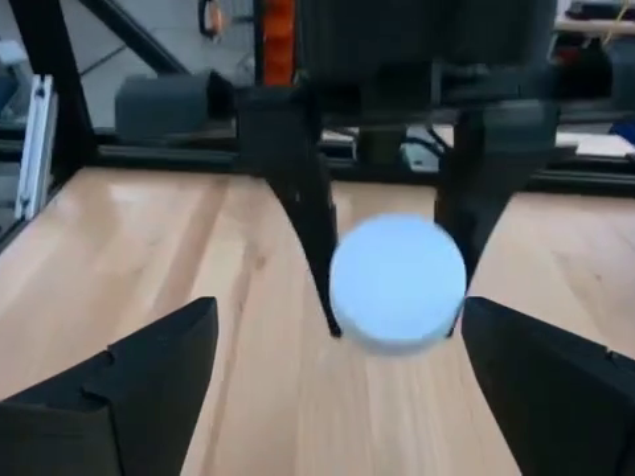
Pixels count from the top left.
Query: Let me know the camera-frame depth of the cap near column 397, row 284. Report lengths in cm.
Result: 11.2 cm.
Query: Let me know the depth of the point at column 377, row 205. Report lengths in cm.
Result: 47.0 cm.
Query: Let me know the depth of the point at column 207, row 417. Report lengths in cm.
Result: 26.4 cm.
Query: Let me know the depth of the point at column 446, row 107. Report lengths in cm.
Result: 13.9 cm.
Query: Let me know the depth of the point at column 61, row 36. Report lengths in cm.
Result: 41.8 cm.
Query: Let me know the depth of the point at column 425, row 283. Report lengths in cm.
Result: 11.2 cm.
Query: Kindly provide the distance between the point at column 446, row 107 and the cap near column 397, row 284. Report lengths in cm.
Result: 6.3 cm.
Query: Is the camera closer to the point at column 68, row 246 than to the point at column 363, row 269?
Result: No.
